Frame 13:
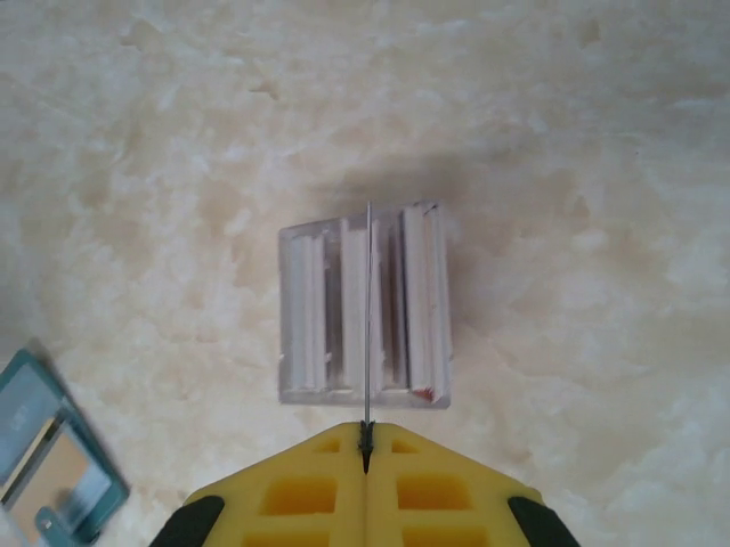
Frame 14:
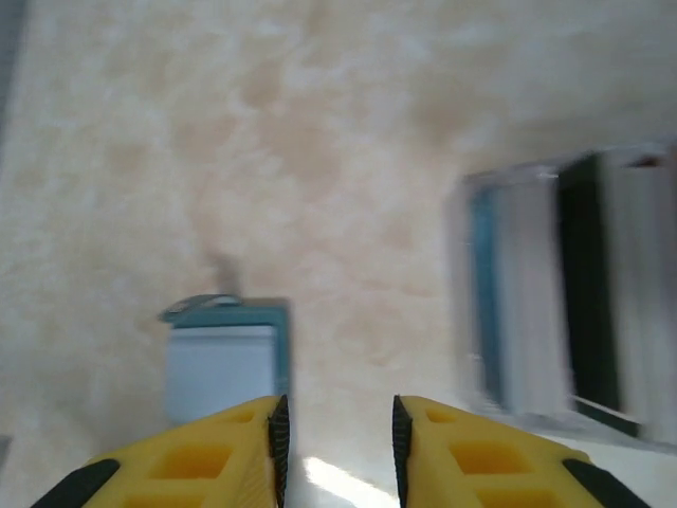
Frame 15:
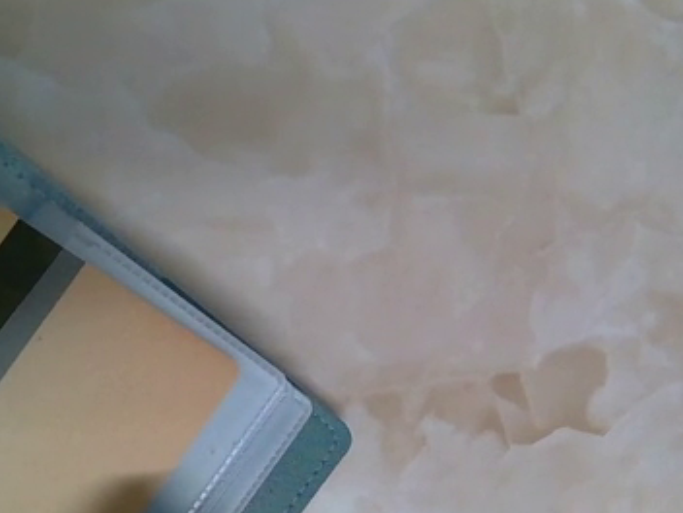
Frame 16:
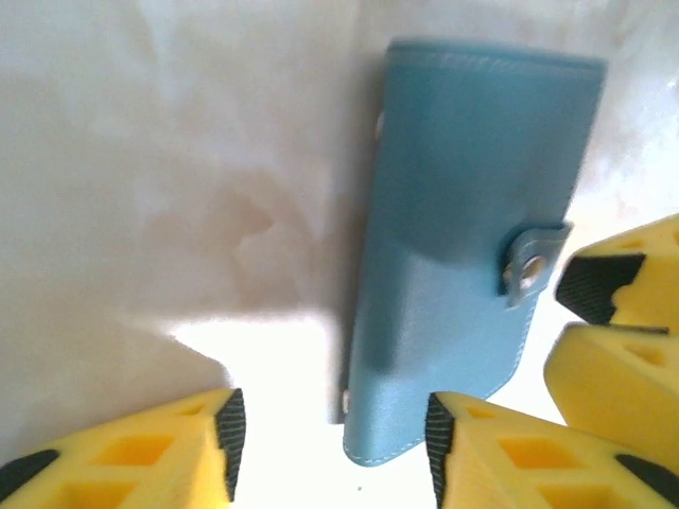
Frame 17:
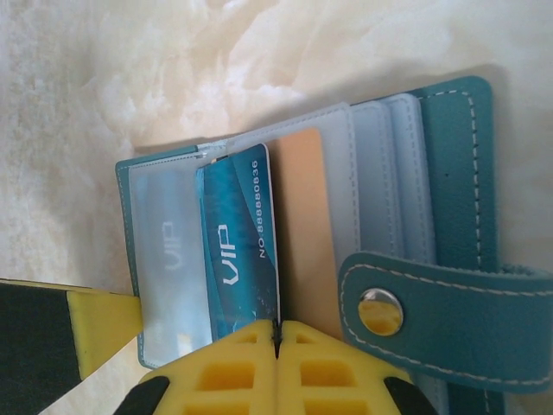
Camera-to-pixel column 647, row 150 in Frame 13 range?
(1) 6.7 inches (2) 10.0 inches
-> 2
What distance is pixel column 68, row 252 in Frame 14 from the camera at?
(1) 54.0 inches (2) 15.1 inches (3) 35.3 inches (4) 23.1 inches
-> 2
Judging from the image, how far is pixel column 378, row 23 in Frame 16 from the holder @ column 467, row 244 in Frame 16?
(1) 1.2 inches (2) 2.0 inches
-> 2
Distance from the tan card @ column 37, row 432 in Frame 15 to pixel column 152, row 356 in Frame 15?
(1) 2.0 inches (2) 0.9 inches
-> 2
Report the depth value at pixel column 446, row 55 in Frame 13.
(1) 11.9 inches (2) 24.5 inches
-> 1
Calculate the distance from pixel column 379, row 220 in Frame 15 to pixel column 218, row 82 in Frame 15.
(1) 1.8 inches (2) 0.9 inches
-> 1
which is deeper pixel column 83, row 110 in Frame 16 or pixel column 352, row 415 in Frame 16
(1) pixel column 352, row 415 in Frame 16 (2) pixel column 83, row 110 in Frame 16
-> 1
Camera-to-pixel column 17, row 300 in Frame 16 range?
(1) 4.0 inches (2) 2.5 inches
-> 2
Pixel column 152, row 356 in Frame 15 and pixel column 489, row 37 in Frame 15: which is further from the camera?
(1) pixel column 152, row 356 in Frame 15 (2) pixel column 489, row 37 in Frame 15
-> 2
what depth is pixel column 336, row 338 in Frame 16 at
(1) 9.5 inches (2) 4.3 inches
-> 2
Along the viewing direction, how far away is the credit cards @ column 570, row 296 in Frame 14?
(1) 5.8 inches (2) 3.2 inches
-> 1
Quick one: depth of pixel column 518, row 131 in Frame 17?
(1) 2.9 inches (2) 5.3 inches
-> 1
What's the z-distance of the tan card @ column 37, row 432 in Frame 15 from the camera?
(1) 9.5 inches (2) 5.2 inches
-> 2
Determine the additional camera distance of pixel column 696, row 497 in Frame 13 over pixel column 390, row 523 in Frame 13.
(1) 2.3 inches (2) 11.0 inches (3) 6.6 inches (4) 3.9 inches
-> 3
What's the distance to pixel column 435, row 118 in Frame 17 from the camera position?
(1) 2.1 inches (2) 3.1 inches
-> 2
